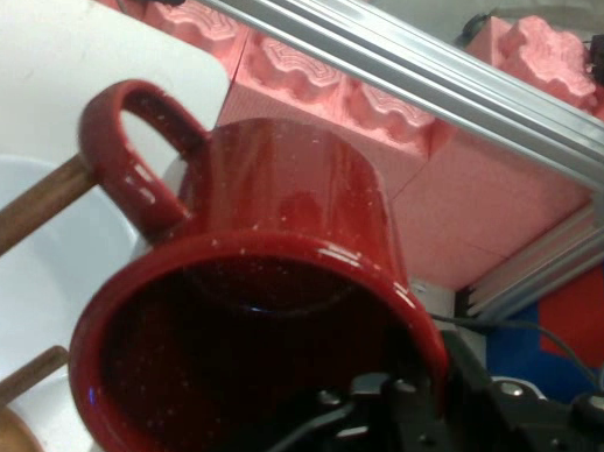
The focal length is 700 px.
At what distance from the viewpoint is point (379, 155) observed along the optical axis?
1036mm

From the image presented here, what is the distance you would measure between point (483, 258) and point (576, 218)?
201mm

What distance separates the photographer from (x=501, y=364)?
1.246 metres

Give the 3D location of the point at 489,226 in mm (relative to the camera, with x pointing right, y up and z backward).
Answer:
(304, -1, -1142)

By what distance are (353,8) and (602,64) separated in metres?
0.364

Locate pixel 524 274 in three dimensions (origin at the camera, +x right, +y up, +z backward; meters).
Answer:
(0.365, -0.080, -1.157)

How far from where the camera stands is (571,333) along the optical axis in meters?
1.096

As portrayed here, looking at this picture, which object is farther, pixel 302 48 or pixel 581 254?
pixel 581 254

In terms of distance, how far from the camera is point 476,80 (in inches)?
33.64

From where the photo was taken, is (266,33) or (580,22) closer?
(266,33)

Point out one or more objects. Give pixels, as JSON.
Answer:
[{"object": "tilted red mug", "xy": [268, 308]}]

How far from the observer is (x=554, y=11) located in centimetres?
195.5

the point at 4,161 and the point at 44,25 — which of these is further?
the point at 44,25

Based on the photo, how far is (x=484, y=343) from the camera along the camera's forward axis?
51.48 inches

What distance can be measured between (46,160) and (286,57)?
504 millimetres

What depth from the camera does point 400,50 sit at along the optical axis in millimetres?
825

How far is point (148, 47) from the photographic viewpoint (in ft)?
1.991

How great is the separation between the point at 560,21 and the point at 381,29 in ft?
4.303
